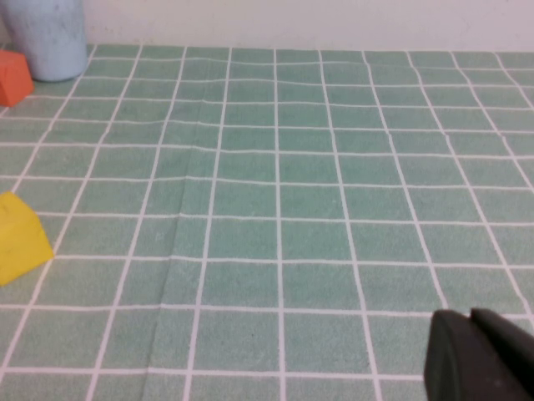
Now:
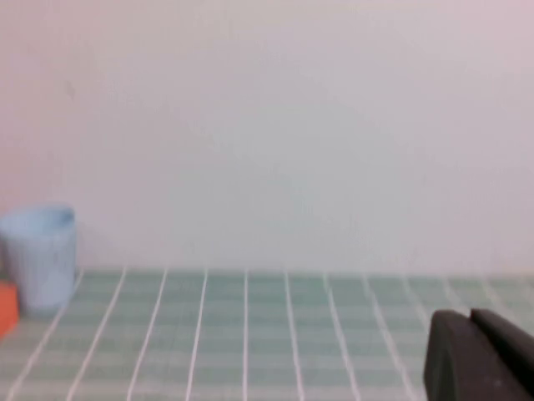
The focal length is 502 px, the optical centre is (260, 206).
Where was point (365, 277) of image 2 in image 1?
[407, 53]
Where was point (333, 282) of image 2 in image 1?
[371, 58]
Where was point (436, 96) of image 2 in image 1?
out of view
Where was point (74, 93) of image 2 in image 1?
out of view
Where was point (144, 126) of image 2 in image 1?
out of view
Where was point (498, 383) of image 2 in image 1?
on the gripper
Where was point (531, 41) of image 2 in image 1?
out of view
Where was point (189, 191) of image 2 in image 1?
out of view
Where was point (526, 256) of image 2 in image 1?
out of view
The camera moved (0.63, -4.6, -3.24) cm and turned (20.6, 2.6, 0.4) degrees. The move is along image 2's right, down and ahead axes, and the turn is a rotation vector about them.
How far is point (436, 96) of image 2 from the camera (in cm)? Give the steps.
In image 1: out of view, so can't triangulate
Depth by eye ~ 56.2 cm
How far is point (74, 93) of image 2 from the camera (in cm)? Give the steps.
In image 1: out of view, so can't triangulate
Depth by eye ~ 54.8 cm
